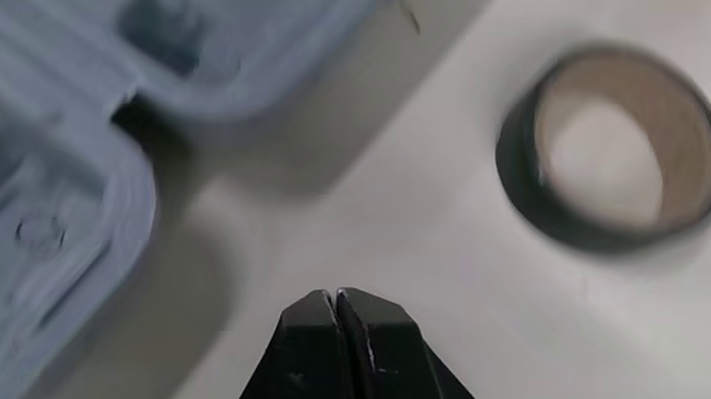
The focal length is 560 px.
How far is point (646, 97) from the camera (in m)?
0.11
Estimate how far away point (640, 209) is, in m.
0.11
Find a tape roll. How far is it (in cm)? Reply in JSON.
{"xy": [615, 151], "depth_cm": 11.1}
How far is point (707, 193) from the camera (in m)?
0.11
